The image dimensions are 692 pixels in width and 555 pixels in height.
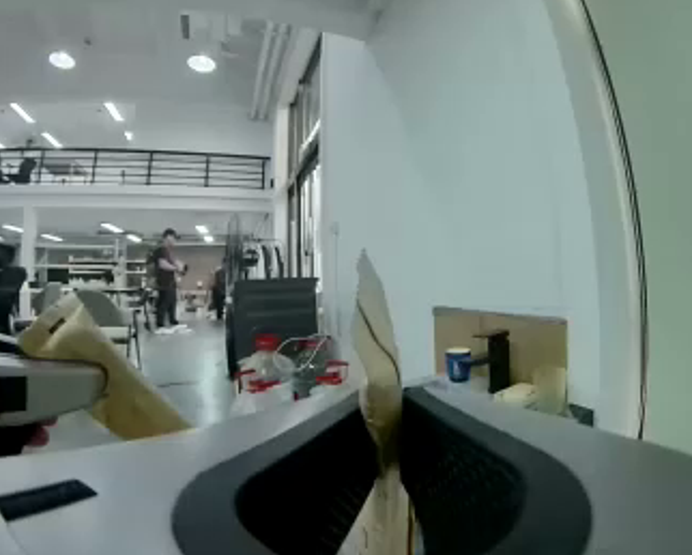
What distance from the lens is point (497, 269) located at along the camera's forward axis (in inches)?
36.59

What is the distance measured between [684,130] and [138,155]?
6839 mm

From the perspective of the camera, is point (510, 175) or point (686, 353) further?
point (510, 175)

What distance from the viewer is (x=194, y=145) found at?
212.59 inches

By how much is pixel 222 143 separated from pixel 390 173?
506.1 cm

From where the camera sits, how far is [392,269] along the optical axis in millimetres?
1639

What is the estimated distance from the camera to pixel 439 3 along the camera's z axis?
105.2 cm

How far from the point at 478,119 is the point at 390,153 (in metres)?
0.69

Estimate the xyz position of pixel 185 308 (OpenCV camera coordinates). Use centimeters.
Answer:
(-260.6, 54.7, 520.3)

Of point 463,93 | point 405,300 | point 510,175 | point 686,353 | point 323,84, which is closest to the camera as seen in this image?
point 686,353

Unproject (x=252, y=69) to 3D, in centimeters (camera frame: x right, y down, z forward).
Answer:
(-194.7, -393.1, 550.0)

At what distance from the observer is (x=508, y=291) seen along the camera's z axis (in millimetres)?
895

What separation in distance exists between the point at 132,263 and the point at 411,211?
545.1 cm

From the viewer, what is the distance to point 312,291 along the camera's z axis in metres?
1.96

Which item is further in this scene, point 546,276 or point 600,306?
point 546,276

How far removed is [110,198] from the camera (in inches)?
198.64

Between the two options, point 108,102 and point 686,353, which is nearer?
point 686,353

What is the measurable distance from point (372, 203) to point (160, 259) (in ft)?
14.07

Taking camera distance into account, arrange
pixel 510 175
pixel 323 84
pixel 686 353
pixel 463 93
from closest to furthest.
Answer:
pixel 686 353 < pixel 510 175 < pixel 463 93 < pixel 323 84

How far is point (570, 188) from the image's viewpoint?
631 millimetres

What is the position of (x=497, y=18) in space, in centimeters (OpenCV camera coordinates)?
(47.8, -84.7, 78.0)

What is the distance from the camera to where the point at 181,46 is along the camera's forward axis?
177.21 inches

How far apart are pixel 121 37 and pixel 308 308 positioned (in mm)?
5719
